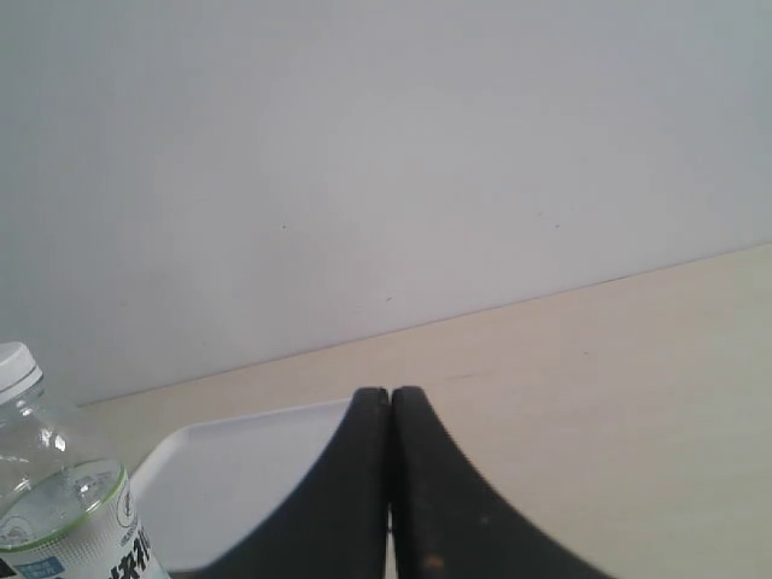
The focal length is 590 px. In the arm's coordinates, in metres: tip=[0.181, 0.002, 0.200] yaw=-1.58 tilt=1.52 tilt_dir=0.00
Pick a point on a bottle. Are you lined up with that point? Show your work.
Bottle: at (87, 531)
Spot straight below the gripper: below the picture
Error right in the picture ≈ -0.177 m
Error up in the picture ≈ 0.115 m
Picture right, in the arm's axes = (cos(yaw), sin(yaw)) = (cos(-1.58), sin(-1.58)) = (-0.009, -1.000)
Picture up, in the arm's axes = (-sin(yaw), cos(yaw)) = (1.000, -0.009)
Move = error right × picture right + error up × picture up = -0.177 × (-0.009, -1.000) + 0.115 × (1.000, -0.009) = (0.117, 0.176) m
Target = tip + move = (0.181, 0.002) + (0.117, 0.176) = (0.298, 0.178) m
Distance to move = √(0.117² + 0.176²) = 0.211 m
Lined up (within 0.02 m)? 0.211 ≥ 0.02, so no
